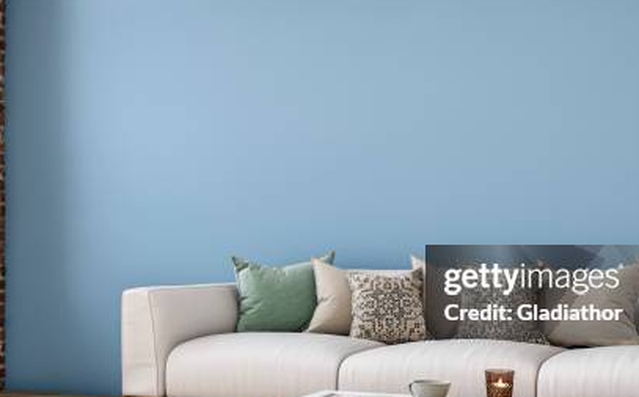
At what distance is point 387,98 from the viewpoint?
5.45 m

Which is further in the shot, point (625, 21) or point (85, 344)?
point (85, 344)

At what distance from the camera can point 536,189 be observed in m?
5.14

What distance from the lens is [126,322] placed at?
4770mm

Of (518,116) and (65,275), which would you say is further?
(65,275)

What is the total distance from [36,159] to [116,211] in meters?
0.63

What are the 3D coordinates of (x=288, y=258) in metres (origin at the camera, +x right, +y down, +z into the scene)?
(-0.16, 0.31, 5.61)

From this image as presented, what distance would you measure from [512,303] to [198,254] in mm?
1913

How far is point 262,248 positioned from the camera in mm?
5676

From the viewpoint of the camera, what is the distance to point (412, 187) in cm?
538

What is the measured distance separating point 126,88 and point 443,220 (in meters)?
1.99

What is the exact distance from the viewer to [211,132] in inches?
229

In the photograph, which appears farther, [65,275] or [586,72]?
[65,275]

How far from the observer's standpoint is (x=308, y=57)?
5.61 m

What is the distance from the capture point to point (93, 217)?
6092 millimetres

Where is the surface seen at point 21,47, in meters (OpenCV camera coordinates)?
(-1.75, -0.89, 6.33)

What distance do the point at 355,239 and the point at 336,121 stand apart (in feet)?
2.03

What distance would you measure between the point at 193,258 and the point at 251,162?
62 centimetres

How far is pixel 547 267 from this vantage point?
15.9 feet

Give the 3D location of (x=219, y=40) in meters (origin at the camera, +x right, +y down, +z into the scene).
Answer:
(-0.55, -0.86, 5.82)

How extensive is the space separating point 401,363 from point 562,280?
1040 millimetres
